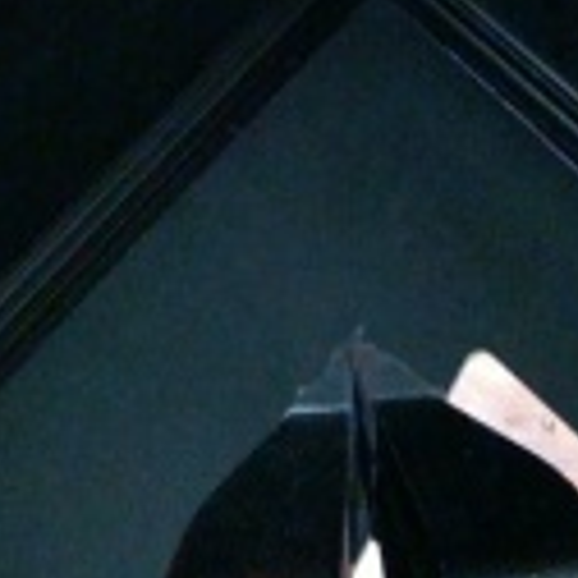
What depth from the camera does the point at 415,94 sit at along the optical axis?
0.444m

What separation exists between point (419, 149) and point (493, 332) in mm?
97

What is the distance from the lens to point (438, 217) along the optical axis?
412 mm

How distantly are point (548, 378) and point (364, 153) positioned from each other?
0.467 ft

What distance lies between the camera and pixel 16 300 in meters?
0.357

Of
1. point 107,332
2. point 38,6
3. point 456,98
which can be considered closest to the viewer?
point 38,6

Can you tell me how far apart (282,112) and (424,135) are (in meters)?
0.087

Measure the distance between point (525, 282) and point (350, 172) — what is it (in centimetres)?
11.1

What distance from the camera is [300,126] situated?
0.427m

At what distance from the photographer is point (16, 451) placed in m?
0.345

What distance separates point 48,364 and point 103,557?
0.255 ft

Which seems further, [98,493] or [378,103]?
[378,103]

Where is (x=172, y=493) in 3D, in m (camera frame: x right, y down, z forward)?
(-0.054, 0.072, 0.344)

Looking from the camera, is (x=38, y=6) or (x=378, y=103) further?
(x=378, y=103)

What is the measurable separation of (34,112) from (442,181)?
22.5cm

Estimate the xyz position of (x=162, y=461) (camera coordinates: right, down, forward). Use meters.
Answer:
(-0.059, 0.061, 0.349)

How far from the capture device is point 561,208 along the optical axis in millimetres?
422

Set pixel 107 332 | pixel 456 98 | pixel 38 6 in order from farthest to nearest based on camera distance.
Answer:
pixel 456 98
pixel 107 332
pixel 38 6

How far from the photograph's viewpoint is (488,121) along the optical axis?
0.441 meters

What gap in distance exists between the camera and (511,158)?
432 millimetres

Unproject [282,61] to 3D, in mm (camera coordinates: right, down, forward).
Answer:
(-4, -102, 432)

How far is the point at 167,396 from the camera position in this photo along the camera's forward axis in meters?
0.361

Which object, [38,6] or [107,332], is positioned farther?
[107,332]
